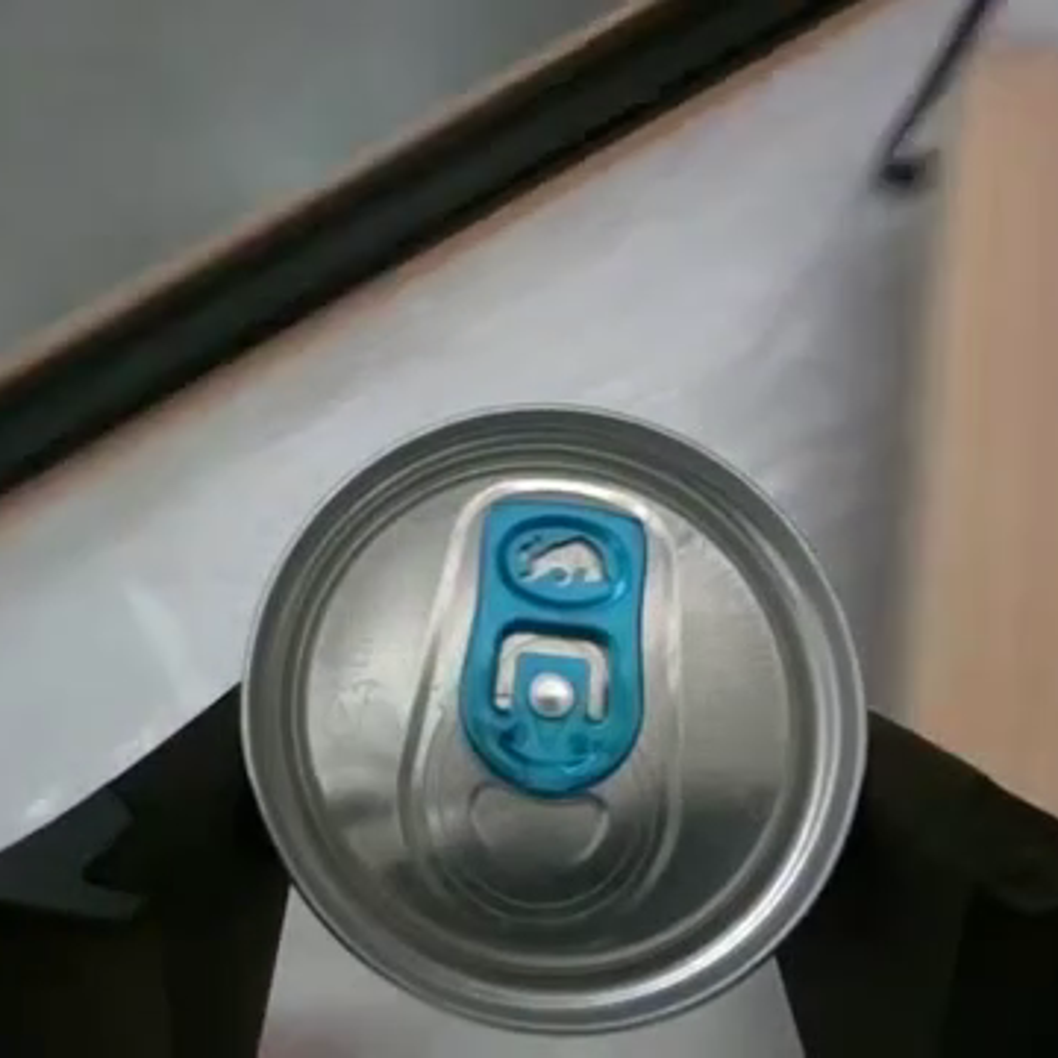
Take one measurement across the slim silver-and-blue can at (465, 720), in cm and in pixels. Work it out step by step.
Physical size ≈ 5.4 cm
Edge pixels: (245, 720), (865, 720)
Apparent size = 865 - 245 = 620 px
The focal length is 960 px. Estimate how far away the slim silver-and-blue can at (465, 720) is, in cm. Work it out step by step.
Distance from the camera = focal length · physical size / apparent size = 960 · 5.4 / 620 = 8.4 cm
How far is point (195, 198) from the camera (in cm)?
113.1
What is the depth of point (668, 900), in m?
0.079
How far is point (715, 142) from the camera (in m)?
0.257
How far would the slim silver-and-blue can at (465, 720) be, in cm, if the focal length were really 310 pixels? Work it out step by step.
Distance from the camera = focal length · physical size / apparent size = 310 · 5.4 / 620 = 2.7 cm
